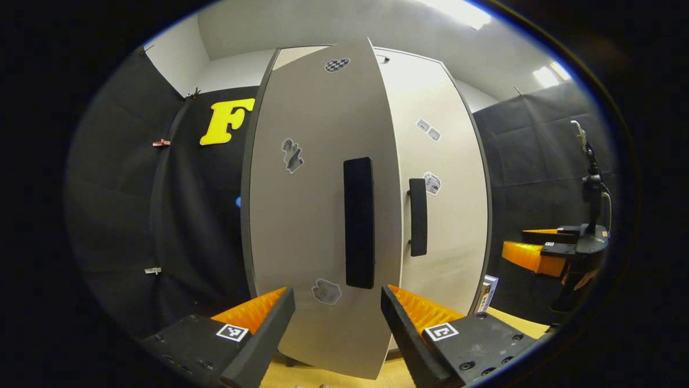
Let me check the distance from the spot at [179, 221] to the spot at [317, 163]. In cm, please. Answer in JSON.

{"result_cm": 87.4}

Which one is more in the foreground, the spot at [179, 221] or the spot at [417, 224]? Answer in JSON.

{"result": "spot at [417, 224]"}

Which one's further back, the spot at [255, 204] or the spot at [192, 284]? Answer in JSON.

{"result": "spot at [192, 284]"}

